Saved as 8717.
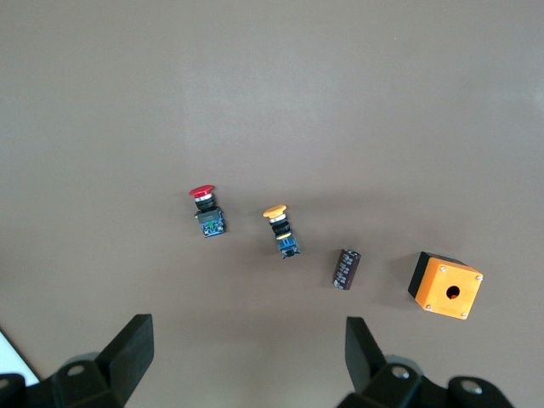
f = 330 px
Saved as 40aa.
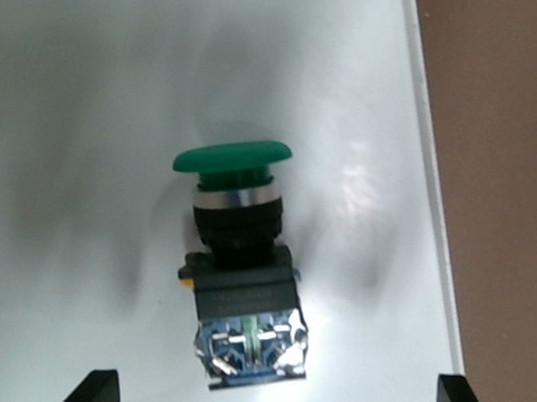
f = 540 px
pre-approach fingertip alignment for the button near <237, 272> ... 1.6cm left, then 3.1cm up
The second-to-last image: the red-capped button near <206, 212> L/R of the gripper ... Left
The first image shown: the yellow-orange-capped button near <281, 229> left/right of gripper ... Right
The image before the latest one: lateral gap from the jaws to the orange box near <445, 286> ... 27.3cm right
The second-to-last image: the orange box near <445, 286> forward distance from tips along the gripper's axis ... 31.8cm
